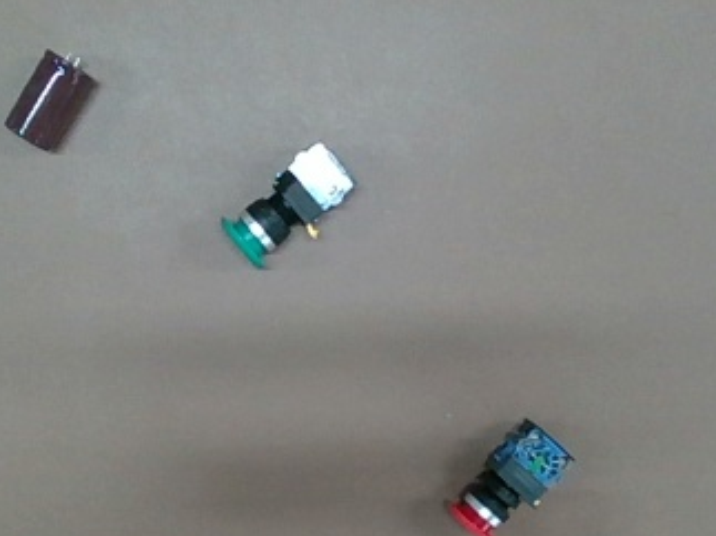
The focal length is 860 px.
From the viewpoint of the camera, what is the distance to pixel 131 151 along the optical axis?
522 mm

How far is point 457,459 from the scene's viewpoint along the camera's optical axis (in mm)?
553

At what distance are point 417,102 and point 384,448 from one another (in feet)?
0.712

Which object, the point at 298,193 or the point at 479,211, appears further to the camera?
the point at 479,211

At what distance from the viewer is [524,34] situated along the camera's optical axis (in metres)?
0.534

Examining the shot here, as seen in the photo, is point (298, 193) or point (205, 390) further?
point (205, 390)

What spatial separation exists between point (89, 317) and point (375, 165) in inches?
7.92

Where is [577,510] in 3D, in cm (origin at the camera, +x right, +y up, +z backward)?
(14.5, -16.1, -56.2)

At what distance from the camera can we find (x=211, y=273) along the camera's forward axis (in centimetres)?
53.2

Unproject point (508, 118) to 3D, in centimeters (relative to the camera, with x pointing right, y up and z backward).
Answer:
(9.1, 8.9, -53.7)

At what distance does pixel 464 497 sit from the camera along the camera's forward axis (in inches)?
21.18

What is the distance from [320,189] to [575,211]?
161mm

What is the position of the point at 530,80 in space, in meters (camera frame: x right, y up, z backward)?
(0.103, 0.111, -0.536)

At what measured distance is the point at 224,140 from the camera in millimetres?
526

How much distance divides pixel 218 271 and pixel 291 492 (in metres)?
0.152

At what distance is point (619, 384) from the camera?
0.557m

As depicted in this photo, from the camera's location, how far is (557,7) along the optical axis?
53.4 cm

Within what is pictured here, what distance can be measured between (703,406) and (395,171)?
9.90 inches

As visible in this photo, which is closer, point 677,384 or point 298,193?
point 298,193

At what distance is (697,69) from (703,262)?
0.117 m

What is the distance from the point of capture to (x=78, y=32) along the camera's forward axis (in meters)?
0.514
